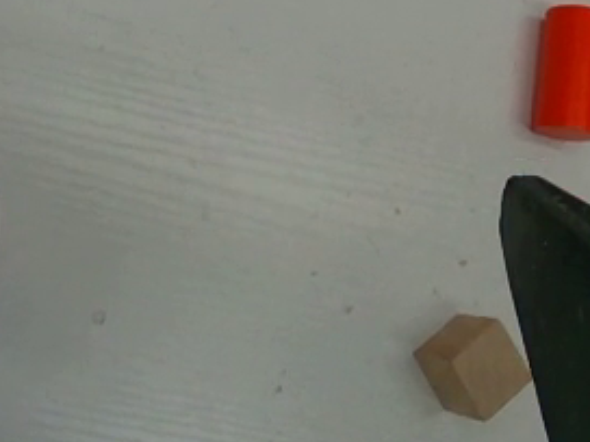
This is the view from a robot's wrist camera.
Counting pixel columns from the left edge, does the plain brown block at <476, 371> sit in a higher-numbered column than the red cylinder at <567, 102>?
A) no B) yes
A
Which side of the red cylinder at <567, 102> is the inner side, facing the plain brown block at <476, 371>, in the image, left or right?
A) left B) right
A
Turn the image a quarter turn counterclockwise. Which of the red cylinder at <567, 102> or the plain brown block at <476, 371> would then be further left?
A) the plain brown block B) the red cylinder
B
